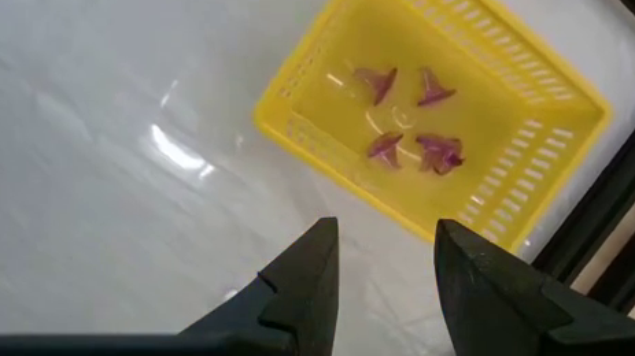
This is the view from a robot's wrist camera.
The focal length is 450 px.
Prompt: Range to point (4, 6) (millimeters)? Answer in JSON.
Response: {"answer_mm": 233}

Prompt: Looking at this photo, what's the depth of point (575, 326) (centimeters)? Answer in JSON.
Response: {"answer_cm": 5.8}

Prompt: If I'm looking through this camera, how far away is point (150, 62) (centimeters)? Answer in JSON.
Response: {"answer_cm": 24.5}

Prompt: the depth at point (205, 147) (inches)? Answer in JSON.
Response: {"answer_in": 10.1}

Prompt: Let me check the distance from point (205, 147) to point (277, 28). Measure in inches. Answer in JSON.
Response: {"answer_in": 3.1}

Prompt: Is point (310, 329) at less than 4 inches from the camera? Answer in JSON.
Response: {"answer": true}

